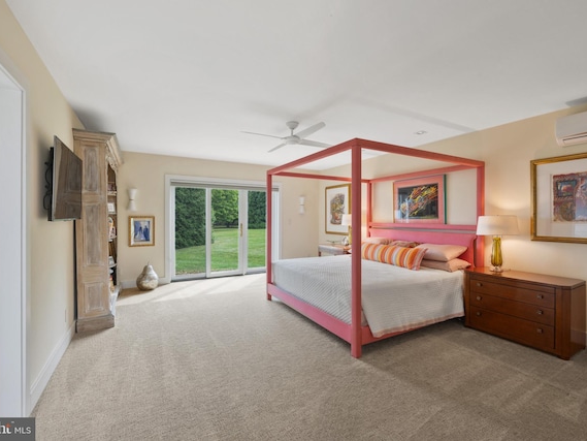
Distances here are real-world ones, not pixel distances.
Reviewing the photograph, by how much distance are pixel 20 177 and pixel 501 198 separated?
4532 mm

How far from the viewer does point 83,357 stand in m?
2.59

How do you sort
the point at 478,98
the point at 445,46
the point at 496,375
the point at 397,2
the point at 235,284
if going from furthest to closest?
the point at 235,284, the point at 478,98, the point at 496,375, the point at 445,46, the point at 397,2

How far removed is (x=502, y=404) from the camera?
1.96 metres

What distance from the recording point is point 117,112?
3193 millimetres

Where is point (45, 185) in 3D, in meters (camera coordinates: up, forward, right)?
(0.27, 2.26, -1.94)

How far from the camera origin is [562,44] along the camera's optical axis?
73.8 inches

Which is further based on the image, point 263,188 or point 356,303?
point 263,188

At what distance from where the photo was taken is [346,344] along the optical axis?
2.92 meters

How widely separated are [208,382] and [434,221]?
145 inches

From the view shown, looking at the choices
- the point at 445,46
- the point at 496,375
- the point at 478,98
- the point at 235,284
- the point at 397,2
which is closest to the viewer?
the point at 397,2

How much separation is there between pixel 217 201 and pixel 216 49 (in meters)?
4.15

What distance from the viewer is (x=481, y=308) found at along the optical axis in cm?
318

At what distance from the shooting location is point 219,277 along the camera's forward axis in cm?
596

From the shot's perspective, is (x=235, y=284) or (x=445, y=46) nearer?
(x=445, y=46)

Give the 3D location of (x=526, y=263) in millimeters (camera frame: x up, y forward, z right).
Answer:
(-494, 3282, 2659)

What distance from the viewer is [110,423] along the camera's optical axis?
1.79 metres

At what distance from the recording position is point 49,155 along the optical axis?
2.30 meters

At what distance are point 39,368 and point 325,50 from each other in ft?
10.0

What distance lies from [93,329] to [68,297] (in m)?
0.50

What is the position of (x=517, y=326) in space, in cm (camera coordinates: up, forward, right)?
(-106, 286, 223)

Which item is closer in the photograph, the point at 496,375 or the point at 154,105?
the point at 496,375

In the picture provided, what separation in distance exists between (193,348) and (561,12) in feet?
11.9
